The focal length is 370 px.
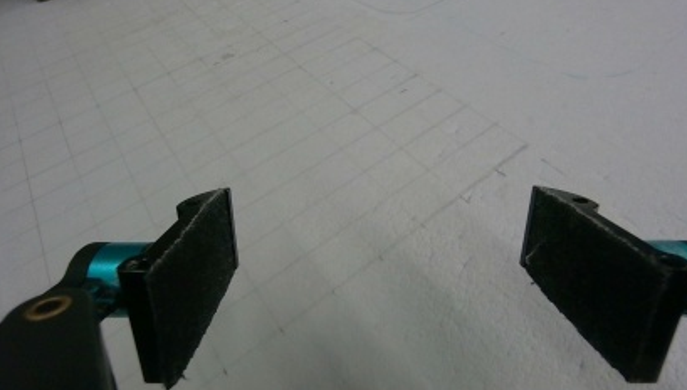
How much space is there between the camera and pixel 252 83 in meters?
0.229

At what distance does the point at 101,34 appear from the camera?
0.947ft

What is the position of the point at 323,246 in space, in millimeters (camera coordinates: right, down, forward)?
(-9, 22, 155)

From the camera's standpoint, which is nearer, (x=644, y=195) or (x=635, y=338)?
(x=635, y=338)

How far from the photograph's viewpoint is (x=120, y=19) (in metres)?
0.302

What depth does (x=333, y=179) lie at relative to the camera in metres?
0.176

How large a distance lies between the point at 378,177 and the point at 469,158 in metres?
0.045

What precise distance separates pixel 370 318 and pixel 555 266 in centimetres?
6.8

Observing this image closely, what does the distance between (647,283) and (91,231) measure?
0.203 metres

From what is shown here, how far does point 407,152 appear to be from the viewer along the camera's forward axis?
0.597 ft

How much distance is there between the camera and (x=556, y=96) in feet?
0.644

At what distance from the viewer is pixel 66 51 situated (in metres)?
0.278

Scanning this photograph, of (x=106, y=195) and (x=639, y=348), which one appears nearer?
(x=639, y=348)

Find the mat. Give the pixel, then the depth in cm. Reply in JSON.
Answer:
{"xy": [321, 100], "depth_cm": 21.3}

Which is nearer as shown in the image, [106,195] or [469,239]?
[469,239]

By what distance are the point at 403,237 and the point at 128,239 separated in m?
0.125

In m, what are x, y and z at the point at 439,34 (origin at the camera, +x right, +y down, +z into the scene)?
(0.064, -0.107, 0.243)

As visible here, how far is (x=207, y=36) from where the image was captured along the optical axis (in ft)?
0.890
